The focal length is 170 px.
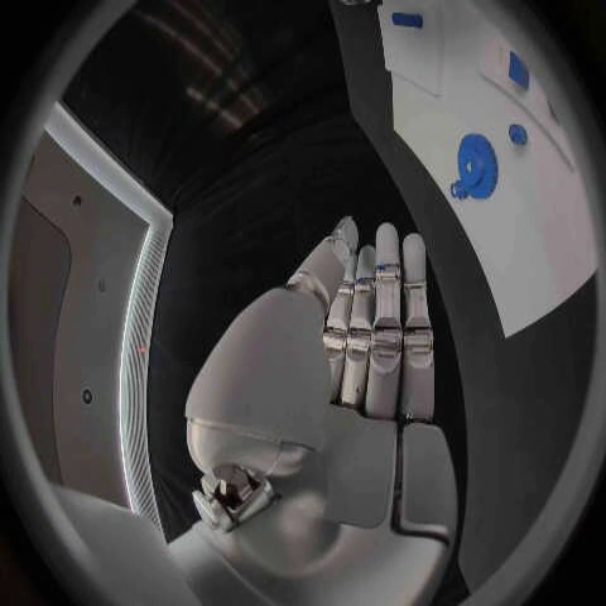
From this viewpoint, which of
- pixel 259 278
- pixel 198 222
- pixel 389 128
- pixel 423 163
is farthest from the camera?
pixel 198 222

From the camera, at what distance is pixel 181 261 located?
3.708 ft

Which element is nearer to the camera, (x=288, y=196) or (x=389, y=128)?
(x=389, y=128)

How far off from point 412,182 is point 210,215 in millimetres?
1330

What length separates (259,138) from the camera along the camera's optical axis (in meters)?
1.121

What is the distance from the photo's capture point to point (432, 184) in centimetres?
22.1

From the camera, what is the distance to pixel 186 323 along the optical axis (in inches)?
37.76

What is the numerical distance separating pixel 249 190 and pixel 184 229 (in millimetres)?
683

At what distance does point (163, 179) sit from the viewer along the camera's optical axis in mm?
1055

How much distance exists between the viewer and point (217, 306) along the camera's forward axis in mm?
903

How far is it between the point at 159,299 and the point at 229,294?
819 mm

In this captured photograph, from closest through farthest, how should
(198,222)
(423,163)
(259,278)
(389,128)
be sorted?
(423,163), (389,128), (259,278), (198,222)

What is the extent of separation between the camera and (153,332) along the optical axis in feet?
3.504

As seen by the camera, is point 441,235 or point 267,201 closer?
point 441,235

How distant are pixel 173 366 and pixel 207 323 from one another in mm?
401

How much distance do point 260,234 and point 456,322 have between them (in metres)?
0.934

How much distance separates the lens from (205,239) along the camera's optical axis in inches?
42.96

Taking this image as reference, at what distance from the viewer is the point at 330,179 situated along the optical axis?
88.0 centimetres

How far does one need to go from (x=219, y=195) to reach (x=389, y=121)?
131.3 centimetres

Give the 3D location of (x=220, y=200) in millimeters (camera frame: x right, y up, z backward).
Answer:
(-660, 641, -1157)

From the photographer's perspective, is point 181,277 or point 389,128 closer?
point 389,128

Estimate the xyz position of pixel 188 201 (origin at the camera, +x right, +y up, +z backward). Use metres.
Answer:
(-1.120, 0.782, -1.324)

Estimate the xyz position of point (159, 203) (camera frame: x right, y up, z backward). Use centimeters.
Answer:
(-138.3, 75.3, -118.4)
